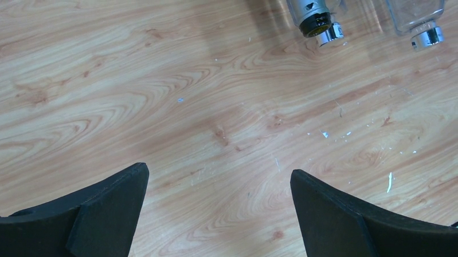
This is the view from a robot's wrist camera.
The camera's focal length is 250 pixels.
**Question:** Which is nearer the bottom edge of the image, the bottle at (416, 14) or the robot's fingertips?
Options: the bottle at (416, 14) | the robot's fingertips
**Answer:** the robot's fingertips

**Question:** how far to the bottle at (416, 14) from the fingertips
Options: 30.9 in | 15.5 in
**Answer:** 15.5 in

